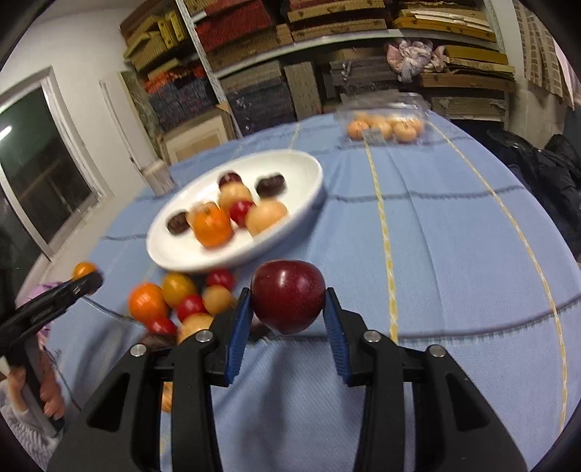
Query: Considering only width, is the dark red apple too wide to pass between fingers opened to 50 millimetres?
a: No b: Yes
Result: a
Query: Which direction in the image, down or up, should the plate at (291, 163) be moved toward the dark red apple?
a: up b: down
Result: b
Query: If a person carried the dark red apple to the plate at (291, 163), would they be moving it farther from the camera or closer to the camera?
a: farther b: closer
Result: a
